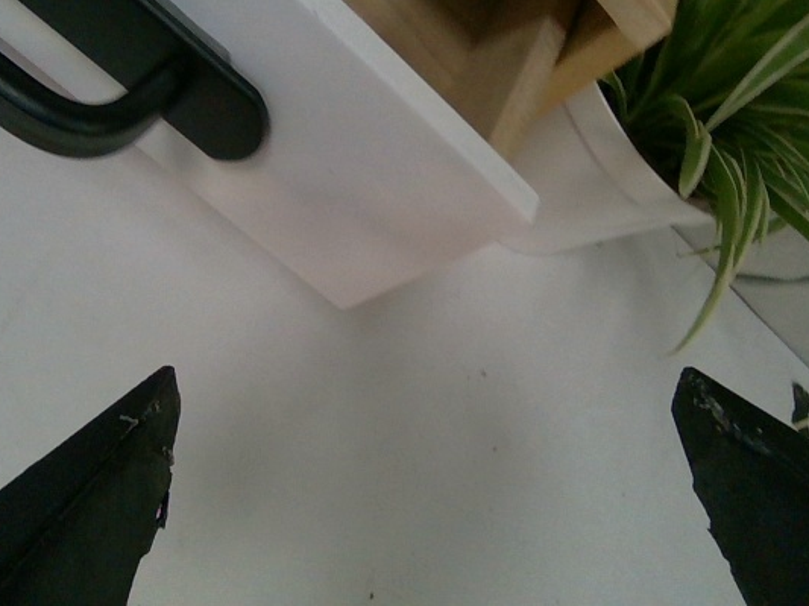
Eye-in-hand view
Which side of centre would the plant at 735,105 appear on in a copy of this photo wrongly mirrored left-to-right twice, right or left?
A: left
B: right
B: right
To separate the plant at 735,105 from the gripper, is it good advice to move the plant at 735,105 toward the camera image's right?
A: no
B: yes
B: yes
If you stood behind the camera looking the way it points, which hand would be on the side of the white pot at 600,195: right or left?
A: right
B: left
A: right
